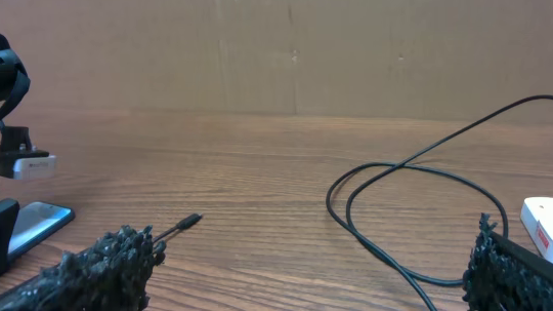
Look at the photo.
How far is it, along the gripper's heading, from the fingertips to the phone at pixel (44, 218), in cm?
23.6 centimetres from the fingertips.

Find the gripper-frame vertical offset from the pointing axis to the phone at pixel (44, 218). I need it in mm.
The up/down move of the end effector in its own frame that lines it up with the phone at pixel (44, 218) is 192 millimetres down.

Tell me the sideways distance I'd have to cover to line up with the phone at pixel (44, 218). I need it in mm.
Roughly 322 millimetres left for the phone at pixel (44, 218).

